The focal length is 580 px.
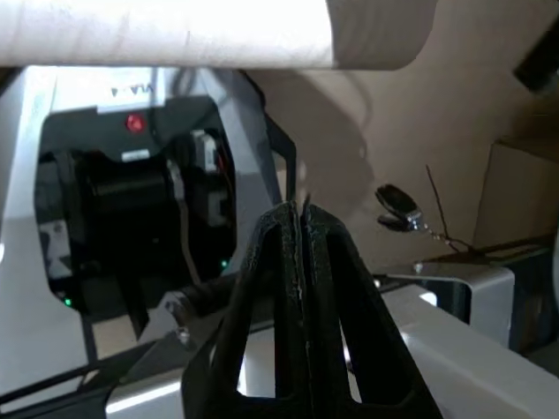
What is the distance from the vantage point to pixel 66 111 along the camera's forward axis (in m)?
0.744

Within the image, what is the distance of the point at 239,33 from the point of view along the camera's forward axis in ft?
1.140

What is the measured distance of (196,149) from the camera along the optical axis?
859 millimetres

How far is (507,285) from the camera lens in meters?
0.462

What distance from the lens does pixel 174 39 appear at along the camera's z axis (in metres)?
0.329

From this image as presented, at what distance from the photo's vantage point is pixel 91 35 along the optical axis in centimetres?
30.5

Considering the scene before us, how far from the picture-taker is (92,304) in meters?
0.882

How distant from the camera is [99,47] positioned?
1.016ft

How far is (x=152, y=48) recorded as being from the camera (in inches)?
12.77
